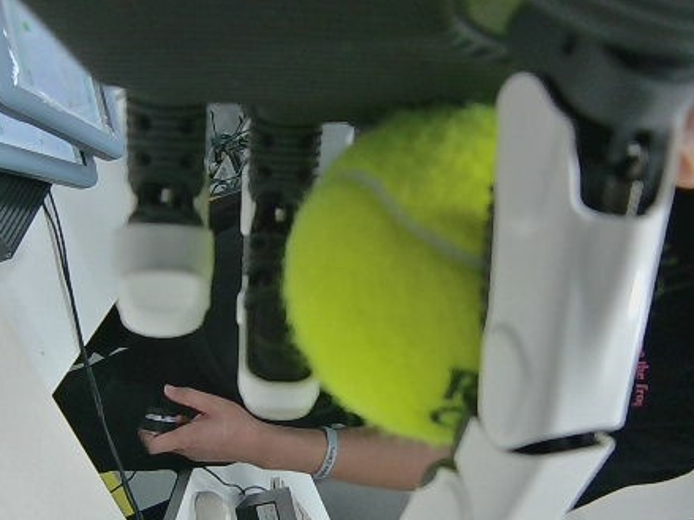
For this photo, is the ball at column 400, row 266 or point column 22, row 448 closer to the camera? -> The ball at column 400, row 266 sits closer.
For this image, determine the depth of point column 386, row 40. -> Close to 0.091 meters.
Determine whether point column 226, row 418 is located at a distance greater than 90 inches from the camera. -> No.
